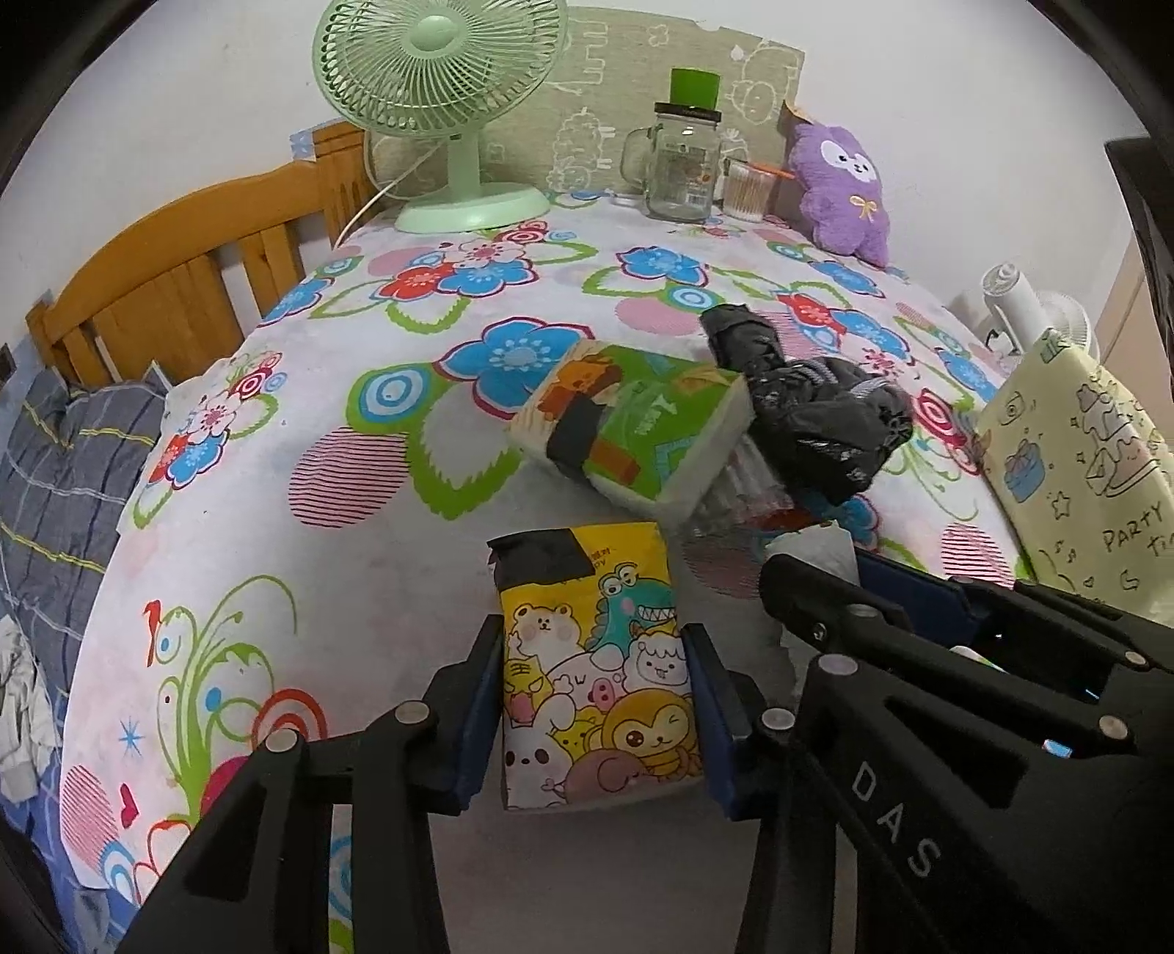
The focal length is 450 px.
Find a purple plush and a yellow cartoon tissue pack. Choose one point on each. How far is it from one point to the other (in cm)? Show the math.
Purple plush: pixel (844, 191), depth ≈ 38.0 cm
Yellow cartoon tissue pack: pixel (594, 661), depth ≈ 10.0 cm
Offset across the image ≈ 52.2 cm
Depth offset = 38.0 - 10.0 = 28.0 cm
Total distance = √(offset across the image² + depth offset²) = √(52.2² + 28.0²) = 59.2 cm
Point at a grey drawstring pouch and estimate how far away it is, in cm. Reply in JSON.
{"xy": [814, 412], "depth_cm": 14.4}
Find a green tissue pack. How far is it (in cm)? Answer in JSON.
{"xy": [638, 434], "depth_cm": 13.4}
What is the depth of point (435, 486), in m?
0.167
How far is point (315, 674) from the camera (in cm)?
11.7
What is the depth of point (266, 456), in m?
0.173
